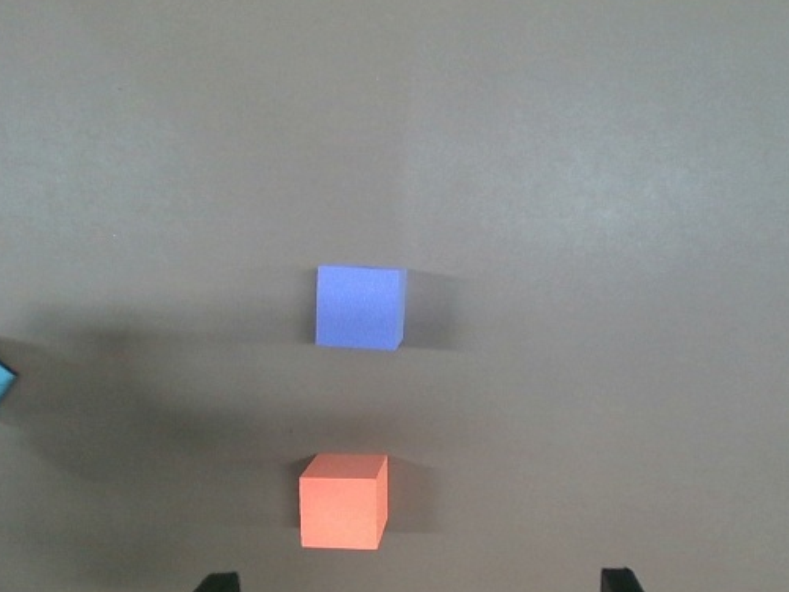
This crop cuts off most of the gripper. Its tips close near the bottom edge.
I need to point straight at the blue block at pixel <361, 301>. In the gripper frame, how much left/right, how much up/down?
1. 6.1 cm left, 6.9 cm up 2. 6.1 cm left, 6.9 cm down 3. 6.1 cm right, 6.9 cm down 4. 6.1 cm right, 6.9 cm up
1.
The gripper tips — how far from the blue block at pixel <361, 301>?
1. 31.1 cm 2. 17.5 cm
1.
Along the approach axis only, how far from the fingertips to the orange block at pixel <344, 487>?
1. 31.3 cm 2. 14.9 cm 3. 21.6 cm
1.
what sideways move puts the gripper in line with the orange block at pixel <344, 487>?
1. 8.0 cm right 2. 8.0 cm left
2.
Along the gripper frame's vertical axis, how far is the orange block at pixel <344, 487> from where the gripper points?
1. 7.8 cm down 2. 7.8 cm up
1.
